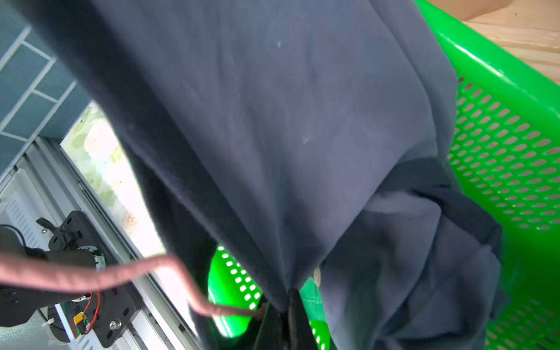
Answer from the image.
<question>Taking 6 inches as the threshold, is the spot at (134,252) beyond it from the camera? Return a boolean.</question>
<answer>True</answer>
<question>Which one is closer to the lens, the spot at (485,135) or the spot at (108,311), in this image?</question>
<answer>spot at (485,135)</answer>
<question>Looking at this photo, would you say the spot at (479,256) is nearer to the camera than the spot at (115,169)? Return a boolean.</question>
<answer>True</answer>
